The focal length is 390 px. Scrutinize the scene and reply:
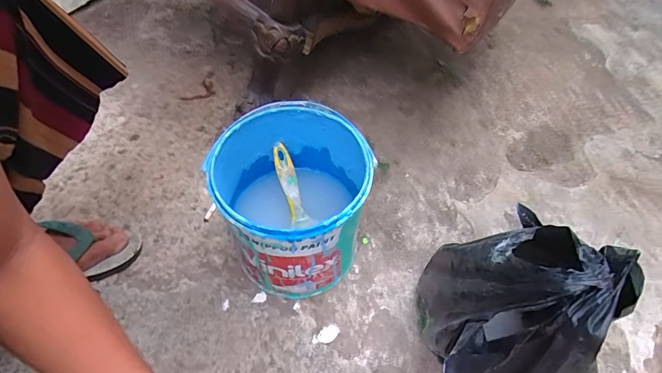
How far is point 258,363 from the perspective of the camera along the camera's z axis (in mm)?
481

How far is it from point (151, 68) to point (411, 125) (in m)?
0.567

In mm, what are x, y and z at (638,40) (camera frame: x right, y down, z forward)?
(760, -360, 945)

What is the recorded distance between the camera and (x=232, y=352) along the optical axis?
19.22 inches

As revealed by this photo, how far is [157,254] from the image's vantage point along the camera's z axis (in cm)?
57.3

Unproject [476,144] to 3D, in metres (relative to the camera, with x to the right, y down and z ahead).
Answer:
(0.278, -0.081, 0.733)

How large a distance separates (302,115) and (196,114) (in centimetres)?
34.2

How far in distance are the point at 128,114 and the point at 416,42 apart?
24.85 inches

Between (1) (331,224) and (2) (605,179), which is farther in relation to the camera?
(2) (605,179)

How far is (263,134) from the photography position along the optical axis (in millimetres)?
509

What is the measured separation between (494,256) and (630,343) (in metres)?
0.352

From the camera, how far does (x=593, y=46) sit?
932mm

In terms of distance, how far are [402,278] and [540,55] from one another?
683 mm

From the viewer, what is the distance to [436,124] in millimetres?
758

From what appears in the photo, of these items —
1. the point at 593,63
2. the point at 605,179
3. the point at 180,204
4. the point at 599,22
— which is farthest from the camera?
the point at 599,22

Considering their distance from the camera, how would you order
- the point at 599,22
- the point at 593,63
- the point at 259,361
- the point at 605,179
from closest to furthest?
the point at 259,361 → the point at 605,179 → the point at 593,63 → the point at 599,22

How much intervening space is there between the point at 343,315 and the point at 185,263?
24.0 cm

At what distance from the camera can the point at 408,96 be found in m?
0.815

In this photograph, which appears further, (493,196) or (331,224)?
(493,196)

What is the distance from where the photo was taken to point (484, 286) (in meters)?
0.332

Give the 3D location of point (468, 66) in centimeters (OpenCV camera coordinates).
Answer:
(31.2, -27.2, 87.3)

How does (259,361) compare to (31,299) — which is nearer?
(31,299)

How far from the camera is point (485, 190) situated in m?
0.660
